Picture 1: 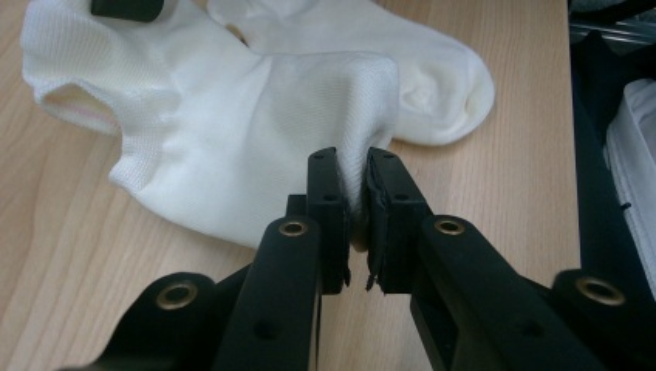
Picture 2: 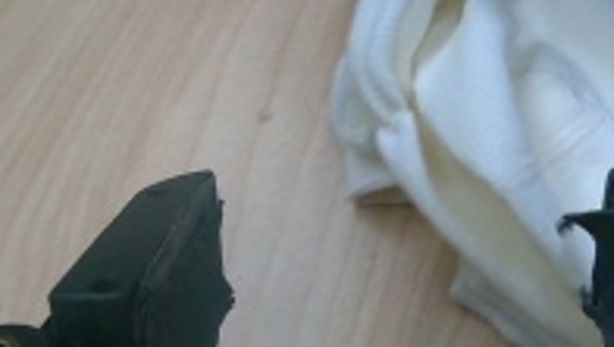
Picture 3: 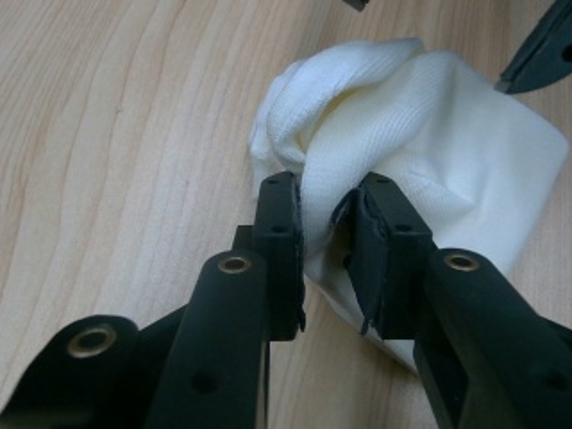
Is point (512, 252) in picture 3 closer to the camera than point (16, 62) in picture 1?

Yes

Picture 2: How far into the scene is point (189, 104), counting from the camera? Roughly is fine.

19 cm

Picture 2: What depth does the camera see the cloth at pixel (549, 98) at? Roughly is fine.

10 cm

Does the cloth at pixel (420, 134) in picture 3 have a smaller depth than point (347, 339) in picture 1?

Yes

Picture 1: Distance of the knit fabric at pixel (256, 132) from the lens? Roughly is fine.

13 cm

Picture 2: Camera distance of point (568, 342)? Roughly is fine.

12 cm

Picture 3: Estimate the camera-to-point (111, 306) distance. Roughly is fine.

13 cm

